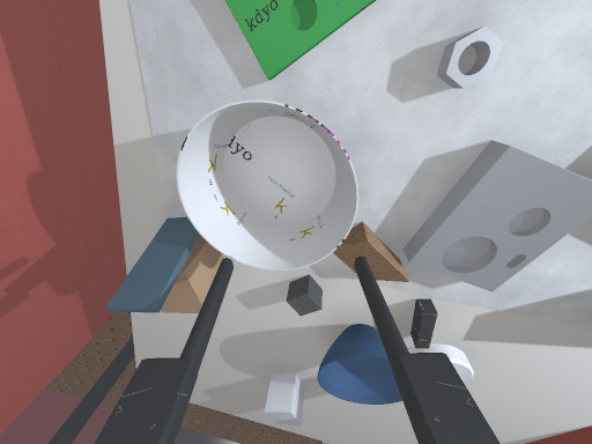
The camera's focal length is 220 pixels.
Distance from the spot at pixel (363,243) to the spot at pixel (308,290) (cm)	8.6
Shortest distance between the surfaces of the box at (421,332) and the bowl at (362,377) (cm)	2.2
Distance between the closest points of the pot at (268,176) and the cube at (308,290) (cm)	6.2
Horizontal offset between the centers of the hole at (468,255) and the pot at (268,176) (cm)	18.0
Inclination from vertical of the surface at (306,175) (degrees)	90
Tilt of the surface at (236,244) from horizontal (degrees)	80
